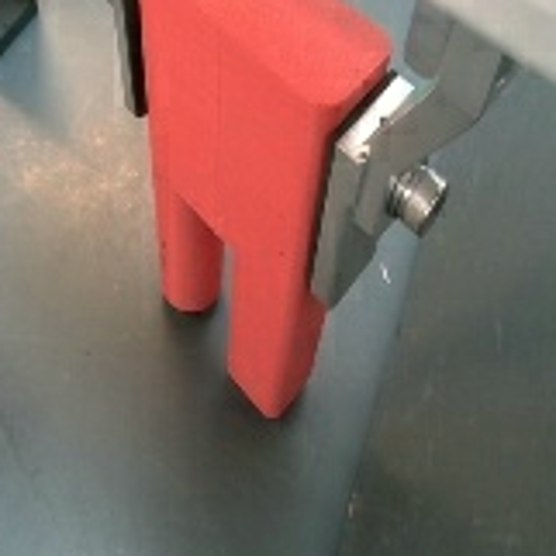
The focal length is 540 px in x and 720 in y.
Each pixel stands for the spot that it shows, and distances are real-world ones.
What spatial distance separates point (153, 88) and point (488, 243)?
0.397ft

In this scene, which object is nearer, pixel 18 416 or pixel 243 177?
pixel 243 177

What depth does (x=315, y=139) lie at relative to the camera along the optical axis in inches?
4.40

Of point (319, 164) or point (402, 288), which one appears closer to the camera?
point (319, 164)

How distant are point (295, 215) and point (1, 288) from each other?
12.9 cm

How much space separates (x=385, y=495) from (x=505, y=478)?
34mm

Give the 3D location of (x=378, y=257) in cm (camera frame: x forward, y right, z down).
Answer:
(22.4, 4.0, -0.6)

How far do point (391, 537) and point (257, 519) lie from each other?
42mm

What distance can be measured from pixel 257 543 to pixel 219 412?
35 mm

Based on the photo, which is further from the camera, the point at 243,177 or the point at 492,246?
the point at 492,246

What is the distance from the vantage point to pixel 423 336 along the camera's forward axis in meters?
0.190

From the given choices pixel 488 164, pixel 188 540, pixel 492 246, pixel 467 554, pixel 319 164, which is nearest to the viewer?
pixel 319 164

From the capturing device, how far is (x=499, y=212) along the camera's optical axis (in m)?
0.198

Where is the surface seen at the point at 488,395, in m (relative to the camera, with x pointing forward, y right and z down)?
(0.160, 0.059, 0.025)

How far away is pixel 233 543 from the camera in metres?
0.168

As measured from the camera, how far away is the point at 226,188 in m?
0.140

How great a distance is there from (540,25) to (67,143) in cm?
20.5

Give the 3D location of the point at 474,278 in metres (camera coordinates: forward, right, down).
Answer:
(0.189, 0.065, 0.000)

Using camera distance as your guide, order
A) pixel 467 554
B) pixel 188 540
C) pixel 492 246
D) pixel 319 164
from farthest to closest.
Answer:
pixel 492 246, pixel 188 540, pixel 467 554, pixel 319 164

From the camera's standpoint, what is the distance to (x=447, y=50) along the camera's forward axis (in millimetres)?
96

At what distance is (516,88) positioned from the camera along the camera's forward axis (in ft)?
0.764

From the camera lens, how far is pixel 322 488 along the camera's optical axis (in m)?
0.180

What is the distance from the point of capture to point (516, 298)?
172 millimetres
